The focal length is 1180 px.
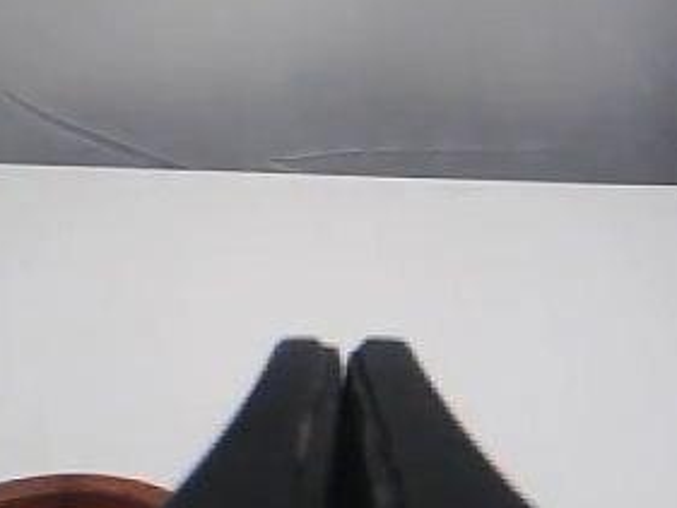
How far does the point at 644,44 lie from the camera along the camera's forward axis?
76.3cm

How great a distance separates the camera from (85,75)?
0.777m

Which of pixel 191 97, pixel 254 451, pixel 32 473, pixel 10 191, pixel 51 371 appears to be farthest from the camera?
pixel 191 97

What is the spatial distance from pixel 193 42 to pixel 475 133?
19.7 centimetres

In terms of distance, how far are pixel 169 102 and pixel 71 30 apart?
79 millimetres

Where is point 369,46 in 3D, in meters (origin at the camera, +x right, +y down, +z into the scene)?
(0.021, -0.135, 0.767)

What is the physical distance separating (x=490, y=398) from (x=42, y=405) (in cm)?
18.9

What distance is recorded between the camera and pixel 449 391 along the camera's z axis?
52.3 centimetres

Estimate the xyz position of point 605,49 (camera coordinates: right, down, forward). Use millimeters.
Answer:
(173, -133, 764)

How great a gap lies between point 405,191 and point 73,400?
0.899 ft

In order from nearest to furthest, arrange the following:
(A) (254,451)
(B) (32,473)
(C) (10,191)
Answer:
(A) (254,451)
(B) (32,473)
(C) (10,191)

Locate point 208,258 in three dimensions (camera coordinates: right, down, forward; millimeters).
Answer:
(-68, 2, 621)

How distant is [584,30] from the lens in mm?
759

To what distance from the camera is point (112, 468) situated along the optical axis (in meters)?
0.467

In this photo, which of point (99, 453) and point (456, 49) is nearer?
point (99, 453)

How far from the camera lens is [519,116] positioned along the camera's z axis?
786mm

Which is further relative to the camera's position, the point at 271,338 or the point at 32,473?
the point at 271,338

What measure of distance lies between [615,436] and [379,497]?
427mm

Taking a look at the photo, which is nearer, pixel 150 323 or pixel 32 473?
pixel 32 473

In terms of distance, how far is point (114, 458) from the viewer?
47.2 centimetres

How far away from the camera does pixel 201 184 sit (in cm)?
70.4

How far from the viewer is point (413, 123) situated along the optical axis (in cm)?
79.0
